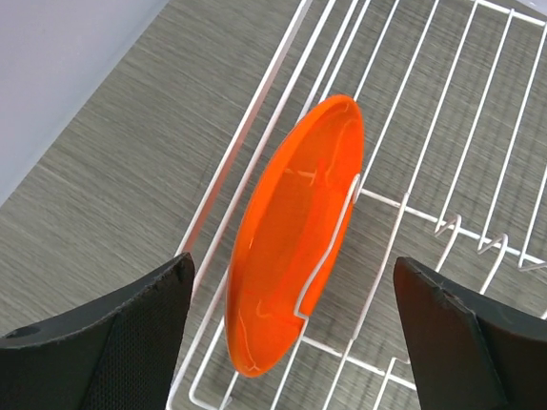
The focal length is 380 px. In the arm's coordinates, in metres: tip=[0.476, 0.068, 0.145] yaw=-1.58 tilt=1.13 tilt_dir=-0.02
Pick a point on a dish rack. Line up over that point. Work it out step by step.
Dish rack: pixel (479, 184)
Going straight down, the gripper lands at: (295, 279)
Offset right in the image ≈ 0.143 m
Offset up in the image ≈ 0.079 m
Image right, in the arm's axes = (cos(yaw), sin(yaw)) = (cos(-1.58), sin(-1.58)) = (-0.009, -1.000)
Image up, in the arm's axes = (-sin(yaw), cos(yaw)) = (1.000, -0.009)
Move = offset right × image right + offset up × image up = 0.143 × (-0.009, -1.000) + 0.079 × (1.000, -0.009) = (0.078, -0.144) m
New position = tip + move = (0.476, 0.068) + (0.078, -0.144) = (0.554, -0.076) m
Distance to move = √(0.078² + (-0.144)²) = 0.164 m
Lined up already (within 0.02 m)? 0.164 ≥ 0.02, so no
